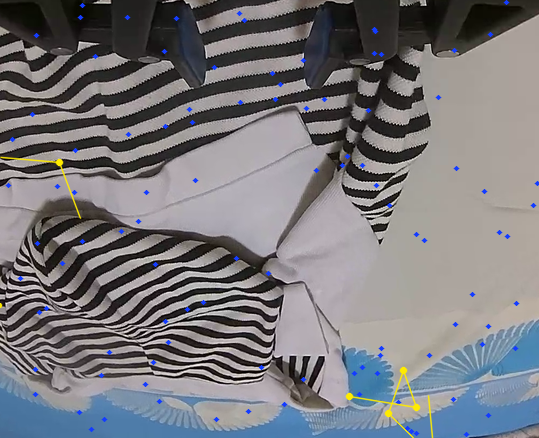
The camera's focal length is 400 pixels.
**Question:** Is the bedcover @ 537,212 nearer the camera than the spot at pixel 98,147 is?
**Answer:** no

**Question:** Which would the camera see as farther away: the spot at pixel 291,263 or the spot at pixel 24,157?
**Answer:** spot at pixel 291,263

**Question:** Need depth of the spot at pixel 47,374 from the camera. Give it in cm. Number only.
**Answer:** 42.1

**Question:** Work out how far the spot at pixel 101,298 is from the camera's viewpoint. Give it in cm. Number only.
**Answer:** 27.0

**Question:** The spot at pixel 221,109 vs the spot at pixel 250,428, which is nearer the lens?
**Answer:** spot at pixel 221,109

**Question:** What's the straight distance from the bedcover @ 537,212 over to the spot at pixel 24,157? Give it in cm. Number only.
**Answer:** 41.2

